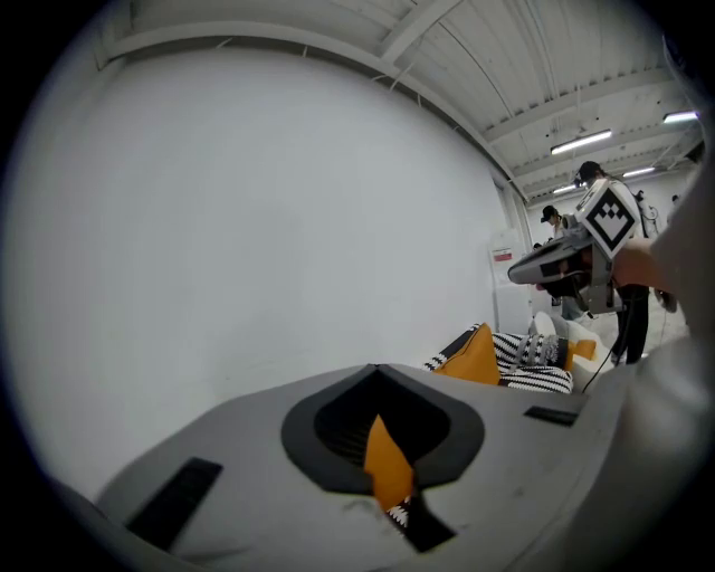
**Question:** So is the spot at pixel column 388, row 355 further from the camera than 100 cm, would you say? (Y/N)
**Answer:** N

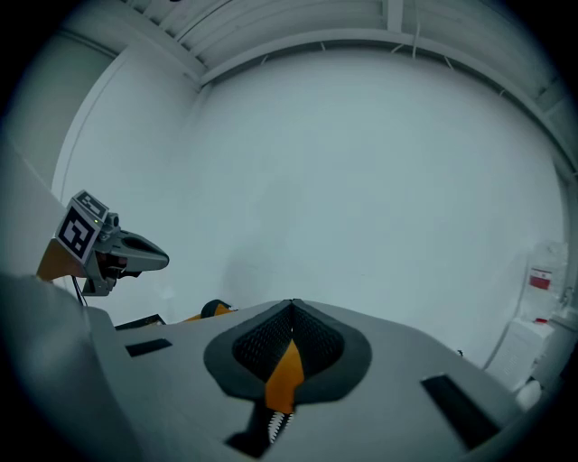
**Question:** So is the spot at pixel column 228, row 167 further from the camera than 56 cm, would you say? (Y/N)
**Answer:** Y

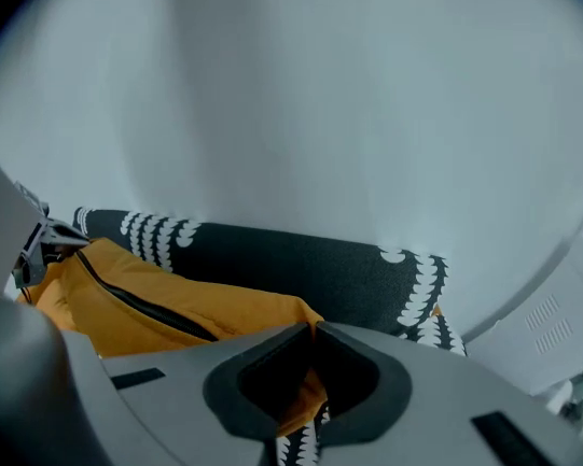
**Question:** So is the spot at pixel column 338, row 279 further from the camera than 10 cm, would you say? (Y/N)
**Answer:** Y

